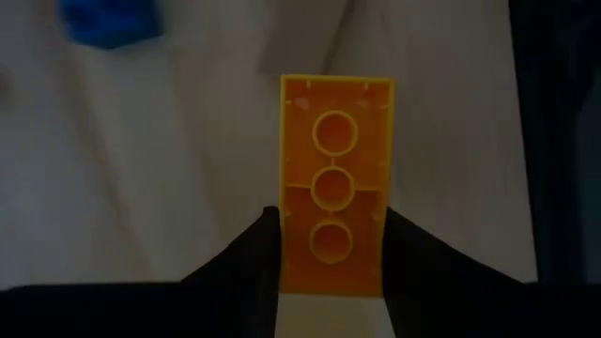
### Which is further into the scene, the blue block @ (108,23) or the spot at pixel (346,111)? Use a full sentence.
From the camera's viewpoint, the farther of the blue block @ (108,23) and the spot at pixel (346,111) is the blue block @ (108,23).

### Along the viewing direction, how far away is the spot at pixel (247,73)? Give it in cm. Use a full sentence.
The spot at pixel (247,73) appears at a camera distance of 14.0 cm.

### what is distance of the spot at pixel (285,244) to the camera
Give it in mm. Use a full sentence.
The spot at pixel (285,244) appears at a camera distance of 90 mm.

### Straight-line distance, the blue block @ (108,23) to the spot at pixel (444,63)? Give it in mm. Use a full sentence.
The straight-line distance between the blue block @ (108,23) and the spot at pixel (444,63) is 143 mm.

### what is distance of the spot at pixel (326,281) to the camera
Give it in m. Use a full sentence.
The distance from the camera to the spot at pixel (326,281) is 0.092 m.

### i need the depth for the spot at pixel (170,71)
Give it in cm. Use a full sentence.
The distance from the camera to the spot at pixel (170,71) is 14.3 cm.

